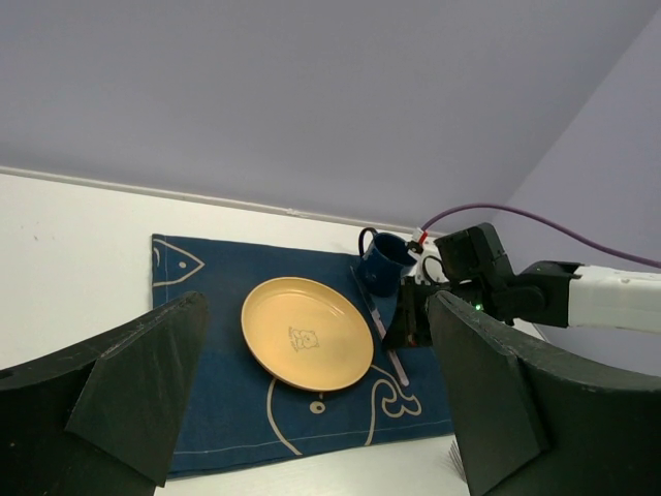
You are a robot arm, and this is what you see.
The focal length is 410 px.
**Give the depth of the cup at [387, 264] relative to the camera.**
Around 69.0cm.

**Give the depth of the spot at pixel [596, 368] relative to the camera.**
Around 7.7cm.

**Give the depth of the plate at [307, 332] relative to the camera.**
Around 59.6cm.

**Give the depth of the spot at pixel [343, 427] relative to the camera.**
Around 50.5cm.

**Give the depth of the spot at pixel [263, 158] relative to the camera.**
Around 75.5cm.

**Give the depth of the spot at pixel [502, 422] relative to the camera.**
Around 8.9cm.

